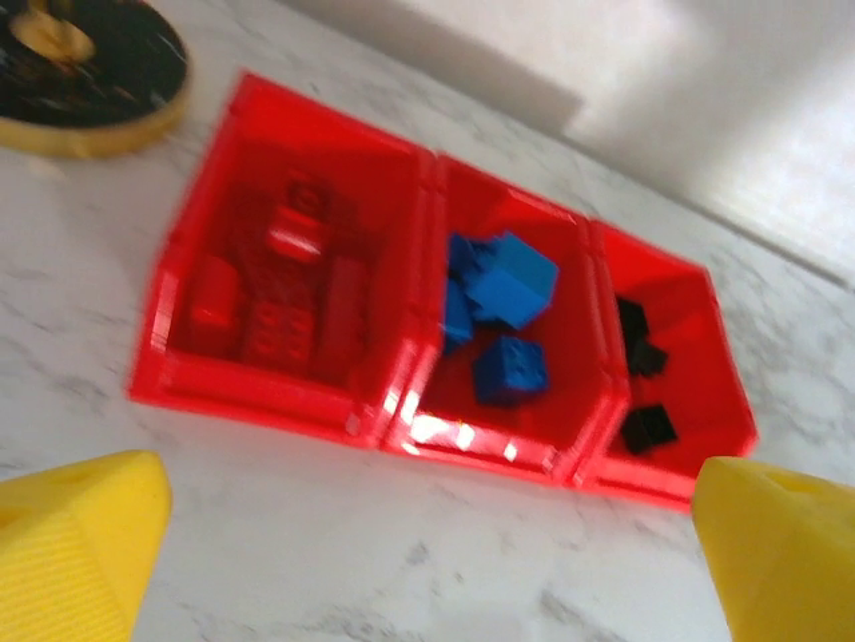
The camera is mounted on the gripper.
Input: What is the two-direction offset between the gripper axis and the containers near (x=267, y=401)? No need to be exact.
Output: Shift 8 cm to the left and 9 cm down.
